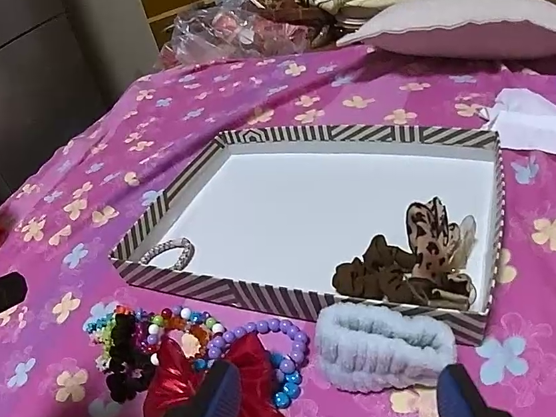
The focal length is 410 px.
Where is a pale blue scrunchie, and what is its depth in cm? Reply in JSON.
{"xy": [386, 346], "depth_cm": 22.0}
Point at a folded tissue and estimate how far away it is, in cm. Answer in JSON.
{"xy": [537, 123], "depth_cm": 39.7}
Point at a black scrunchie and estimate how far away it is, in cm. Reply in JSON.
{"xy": [126, 355], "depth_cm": 28.8}
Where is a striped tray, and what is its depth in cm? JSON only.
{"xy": [299, 302], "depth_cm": 27.9}
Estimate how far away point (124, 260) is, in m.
0.361
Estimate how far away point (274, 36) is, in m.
0.900
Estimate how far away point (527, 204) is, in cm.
34.0
